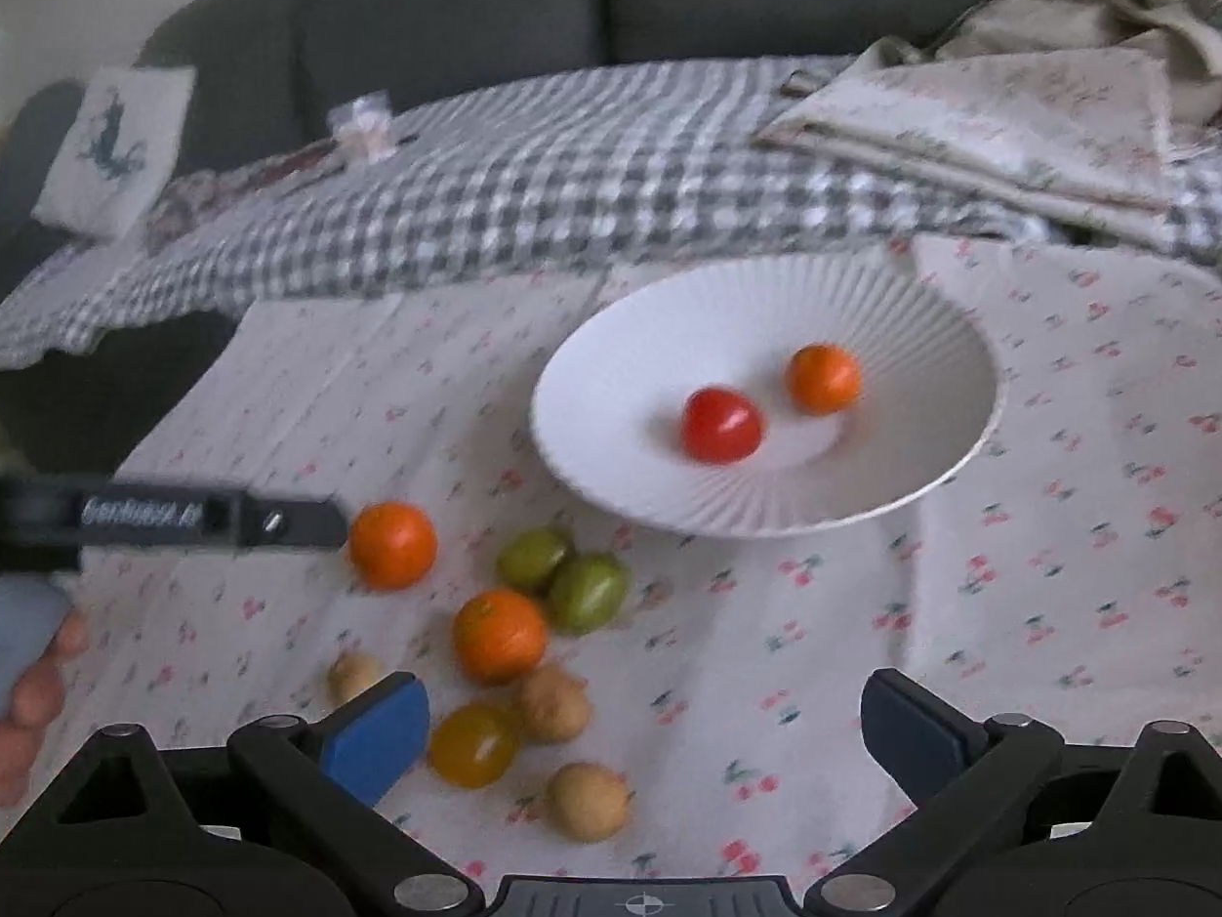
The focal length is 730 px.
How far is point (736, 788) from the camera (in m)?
0.224
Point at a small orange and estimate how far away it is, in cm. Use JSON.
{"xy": [392, 545], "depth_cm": 31.0}
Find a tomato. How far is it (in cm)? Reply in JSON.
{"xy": [723, 426], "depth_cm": 31.5}
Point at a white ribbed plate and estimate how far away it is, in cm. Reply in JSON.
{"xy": [609, 399], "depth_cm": 35.2}
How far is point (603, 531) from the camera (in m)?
0.327
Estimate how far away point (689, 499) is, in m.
0.292
